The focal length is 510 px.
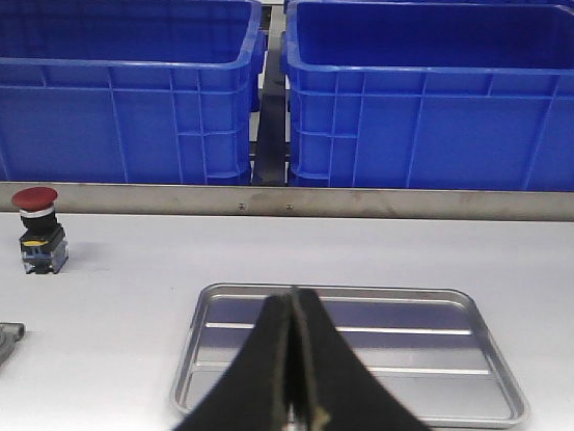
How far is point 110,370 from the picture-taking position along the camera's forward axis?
36.9cm

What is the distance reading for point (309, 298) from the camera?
0.111 metres

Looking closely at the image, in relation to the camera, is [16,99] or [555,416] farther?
[16,99]

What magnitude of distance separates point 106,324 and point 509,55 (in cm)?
67.1

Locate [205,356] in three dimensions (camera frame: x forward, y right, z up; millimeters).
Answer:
(379, -60, -103)

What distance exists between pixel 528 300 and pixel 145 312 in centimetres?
33.1

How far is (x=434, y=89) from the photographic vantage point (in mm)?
513

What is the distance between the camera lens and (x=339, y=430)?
2.62 inches

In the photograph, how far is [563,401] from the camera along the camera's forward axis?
13.99 inches

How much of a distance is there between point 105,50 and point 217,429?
2.601ft

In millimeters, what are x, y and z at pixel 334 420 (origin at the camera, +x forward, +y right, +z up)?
(69, 6, -27)

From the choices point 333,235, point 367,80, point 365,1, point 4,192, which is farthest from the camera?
point 365,1

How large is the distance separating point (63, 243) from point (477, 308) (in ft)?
1.240

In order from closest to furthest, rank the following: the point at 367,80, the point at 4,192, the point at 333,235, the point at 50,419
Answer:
1. the point at 50,419
2. the point at 367,80
3. the point at 333,235
4. the point at 4,192

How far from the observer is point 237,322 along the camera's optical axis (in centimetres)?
41.4

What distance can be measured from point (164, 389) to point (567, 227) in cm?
46.9

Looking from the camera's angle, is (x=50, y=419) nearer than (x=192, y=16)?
Yes

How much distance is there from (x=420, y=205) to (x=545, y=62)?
1.128ft

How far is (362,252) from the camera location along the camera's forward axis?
0.518m

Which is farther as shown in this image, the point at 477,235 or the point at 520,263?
the point at 477,235

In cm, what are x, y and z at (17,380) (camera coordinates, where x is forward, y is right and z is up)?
(36.0, -18.6, -11.3)

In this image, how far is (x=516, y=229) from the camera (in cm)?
57.1

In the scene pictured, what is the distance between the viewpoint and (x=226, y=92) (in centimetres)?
51.9
